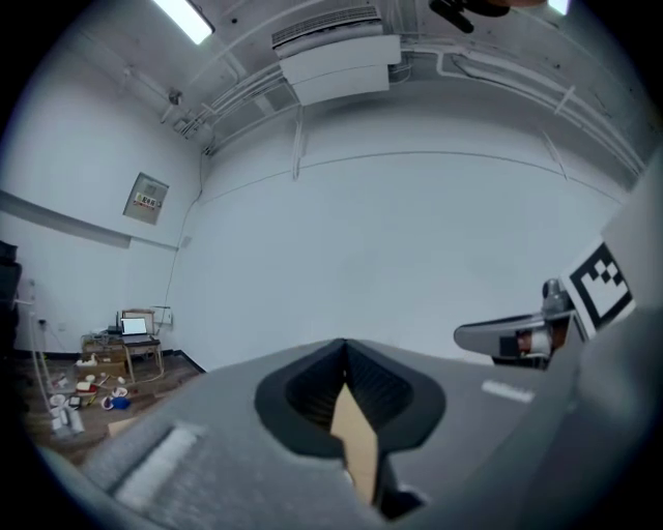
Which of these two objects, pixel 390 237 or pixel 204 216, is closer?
pixel 390 237

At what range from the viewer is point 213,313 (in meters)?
1.183

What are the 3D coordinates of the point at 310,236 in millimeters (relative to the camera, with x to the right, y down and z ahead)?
(-169, -183, 1025)

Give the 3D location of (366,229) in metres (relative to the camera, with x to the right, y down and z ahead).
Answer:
(0.185, -0.211, 0.926)

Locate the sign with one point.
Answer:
[150,196]

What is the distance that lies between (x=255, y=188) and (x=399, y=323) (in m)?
1.571

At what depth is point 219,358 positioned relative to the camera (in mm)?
1100

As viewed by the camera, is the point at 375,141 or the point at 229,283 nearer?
the point at 375,141

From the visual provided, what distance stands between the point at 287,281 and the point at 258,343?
0.528m

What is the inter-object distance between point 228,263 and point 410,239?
1.425m

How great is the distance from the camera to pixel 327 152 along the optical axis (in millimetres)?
1122

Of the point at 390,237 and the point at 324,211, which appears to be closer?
the point at 390,237

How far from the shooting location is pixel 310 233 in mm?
1028

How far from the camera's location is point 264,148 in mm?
1361

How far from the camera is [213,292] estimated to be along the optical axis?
122.0cm

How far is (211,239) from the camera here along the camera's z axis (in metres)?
1.352

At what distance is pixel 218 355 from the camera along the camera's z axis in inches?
43.60

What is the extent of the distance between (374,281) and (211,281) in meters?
1.442
